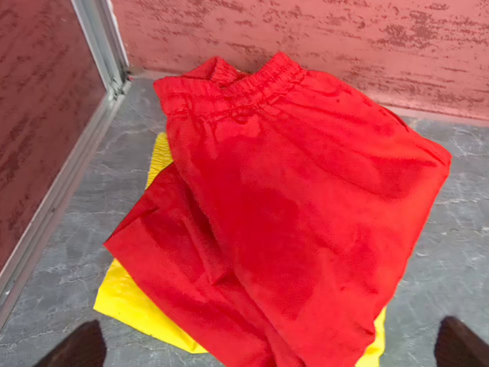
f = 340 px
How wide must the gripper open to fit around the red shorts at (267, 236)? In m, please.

0.25m

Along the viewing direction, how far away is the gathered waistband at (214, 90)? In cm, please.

37cm

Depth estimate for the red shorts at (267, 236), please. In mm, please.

302mm

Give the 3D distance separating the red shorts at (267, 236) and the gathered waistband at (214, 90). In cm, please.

16cm

